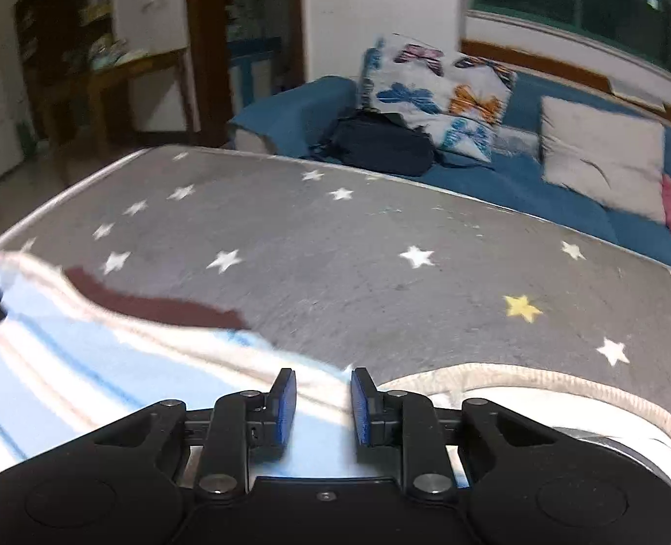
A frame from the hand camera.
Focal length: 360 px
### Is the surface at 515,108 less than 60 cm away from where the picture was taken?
No

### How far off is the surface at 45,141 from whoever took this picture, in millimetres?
I'd estimate 3079 mm.

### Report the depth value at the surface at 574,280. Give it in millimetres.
That's 243 mm.

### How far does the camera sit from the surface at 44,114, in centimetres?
The camera is 169.5 cm from the surface at 44,114.

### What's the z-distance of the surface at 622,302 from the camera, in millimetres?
Maybe 222 mm.

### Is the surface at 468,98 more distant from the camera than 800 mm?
Yes

